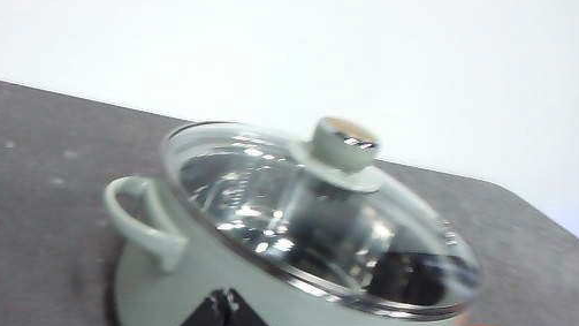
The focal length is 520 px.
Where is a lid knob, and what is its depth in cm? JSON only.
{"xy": [344, 145], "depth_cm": 33.9}
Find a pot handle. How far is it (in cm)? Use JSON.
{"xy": [162, 241], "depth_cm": 30.3}
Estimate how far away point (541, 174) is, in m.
1.11
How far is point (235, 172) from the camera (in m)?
0.46
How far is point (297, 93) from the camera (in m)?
0.90
